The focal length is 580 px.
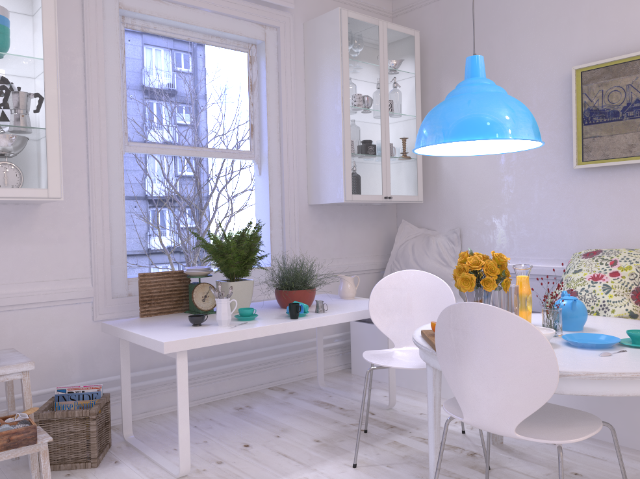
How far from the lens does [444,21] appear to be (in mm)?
4349

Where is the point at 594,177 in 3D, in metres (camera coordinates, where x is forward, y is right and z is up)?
(3.53, 1.69, 0.38)

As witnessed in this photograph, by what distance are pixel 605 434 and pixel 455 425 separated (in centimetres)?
72

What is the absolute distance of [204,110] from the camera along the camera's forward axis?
3806 mm

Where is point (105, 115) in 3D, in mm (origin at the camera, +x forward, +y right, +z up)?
(3242, -1206, 700)

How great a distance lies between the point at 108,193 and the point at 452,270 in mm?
2466

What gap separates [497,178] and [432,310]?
1.51 meters

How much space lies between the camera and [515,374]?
1.69 m

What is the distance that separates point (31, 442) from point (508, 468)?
1.99m

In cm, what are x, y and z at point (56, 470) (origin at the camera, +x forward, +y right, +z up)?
(263, -120, -105)

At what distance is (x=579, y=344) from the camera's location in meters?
2.05

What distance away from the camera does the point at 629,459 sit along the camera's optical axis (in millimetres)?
2587

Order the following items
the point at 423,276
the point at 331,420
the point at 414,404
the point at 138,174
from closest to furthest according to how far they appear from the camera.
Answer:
the point at 423,276 → the point at 331,420 → the point at 414,404 → the point at 138,174

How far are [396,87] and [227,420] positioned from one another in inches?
101

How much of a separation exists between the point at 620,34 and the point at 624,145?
67 cm

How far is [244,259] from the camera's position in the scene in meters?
3.19

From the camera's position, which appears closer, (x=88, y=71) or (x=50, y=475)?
(x=50, y=475)

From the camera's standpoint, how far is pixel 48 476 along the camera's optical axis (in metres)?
2.34

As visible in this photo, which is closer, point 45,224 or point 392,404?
point 45,224

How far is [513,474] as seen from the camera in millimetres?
2468

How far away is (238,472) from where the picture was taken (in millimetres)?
2558

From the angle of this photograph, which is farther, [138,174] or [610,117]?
[138,174]

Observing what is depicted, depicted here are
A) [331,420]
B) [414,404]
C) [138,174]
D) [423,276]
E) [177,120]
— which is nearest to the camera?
[423,276]
